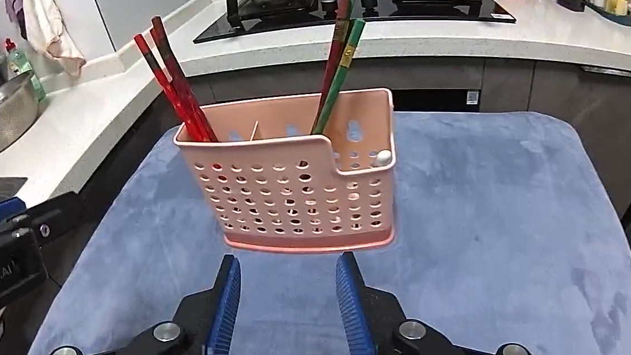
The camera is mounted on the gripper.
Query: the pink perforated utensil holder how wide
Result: around 6.9 in
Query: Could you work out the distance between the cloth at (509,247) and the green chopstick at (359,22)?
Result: around 10.3 in
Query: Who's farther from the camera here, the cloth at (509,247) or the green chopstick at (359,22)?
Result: the cloth
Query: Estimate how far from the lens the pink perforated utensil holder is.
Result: around 11.9 in
